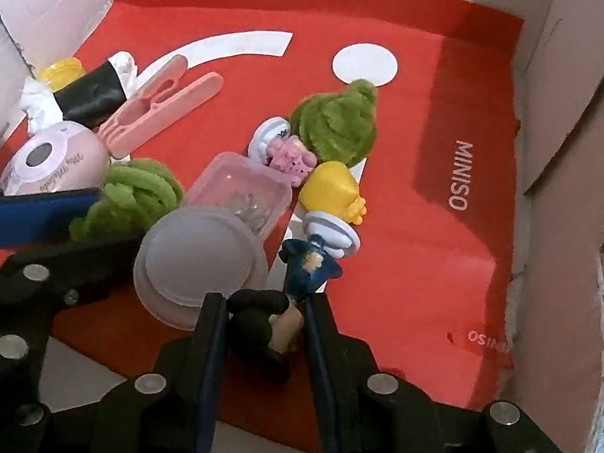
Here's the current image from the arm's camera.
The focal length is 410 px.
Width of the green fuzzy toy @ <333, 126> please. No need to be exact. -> Looks like 0.03 m.
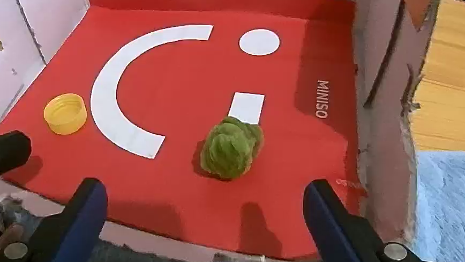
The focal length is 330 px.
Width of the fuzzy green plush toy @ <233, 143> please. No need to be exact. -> Looks like 0.03 m.
